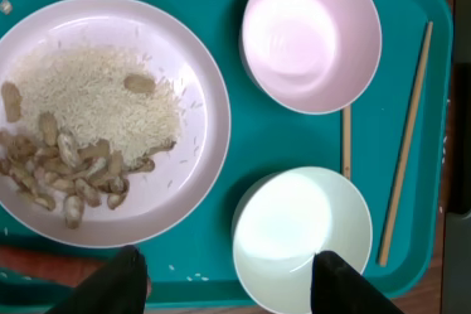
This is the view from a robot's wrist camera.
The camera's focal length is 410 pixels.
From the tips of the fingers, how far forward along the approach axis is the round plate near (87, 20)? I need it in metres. Approx. 0.237 m.
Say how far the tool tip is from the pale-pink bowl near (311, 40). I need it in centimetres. Approx. 29.6 cm.
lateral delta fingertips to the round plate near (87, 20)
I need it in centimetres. Left by 10.7 cm.
